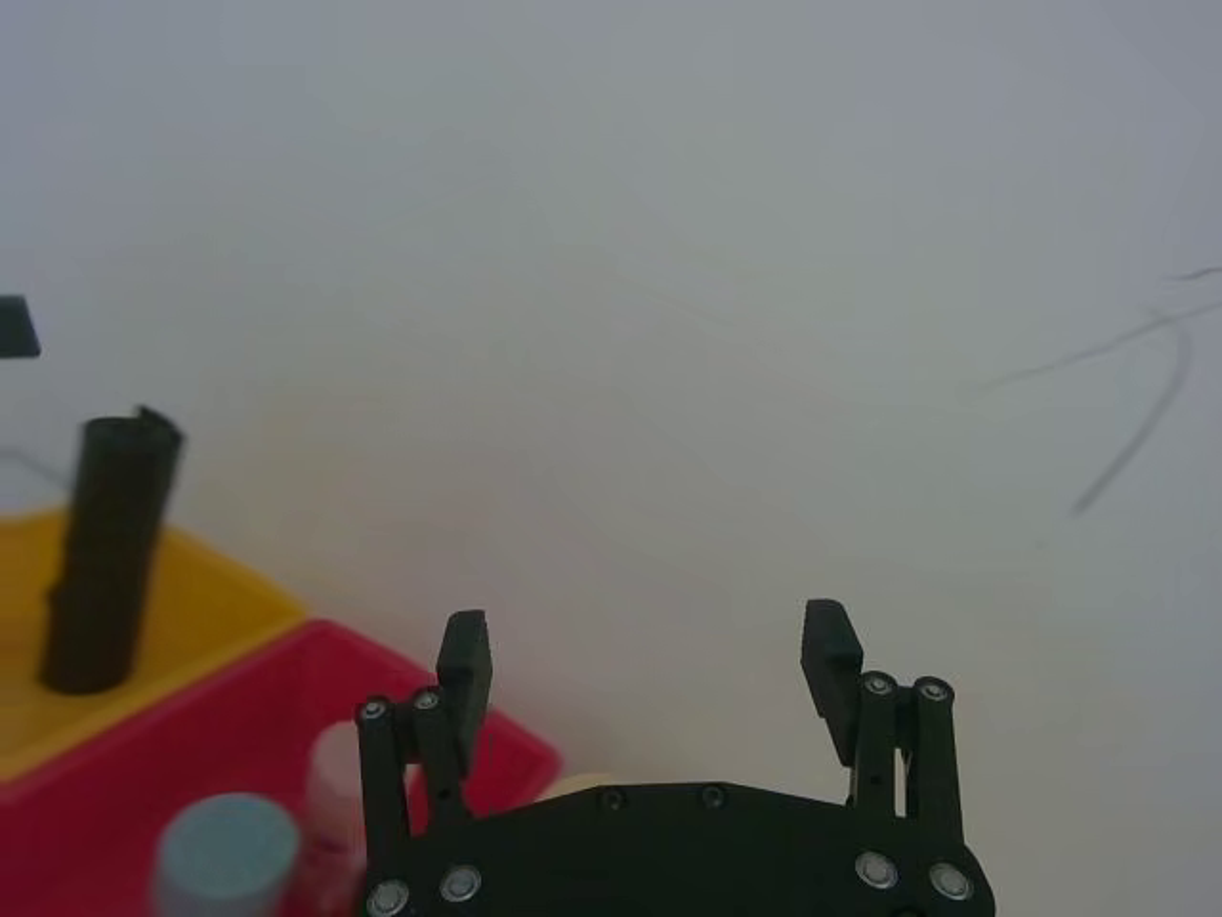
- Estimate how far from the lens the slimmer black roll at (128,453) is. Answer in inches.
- 15.2in
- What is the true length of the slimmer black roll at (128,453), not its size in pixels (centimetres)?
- 16.5cm
